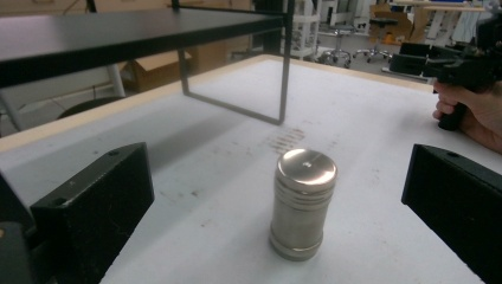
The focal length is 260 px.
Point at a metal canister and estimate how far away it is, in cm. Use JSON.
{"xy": [306, 172], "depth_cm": 16.8}
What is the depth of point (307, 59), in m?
3.061
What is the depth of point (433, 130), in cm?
37.9
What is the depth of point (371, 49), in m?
3.641
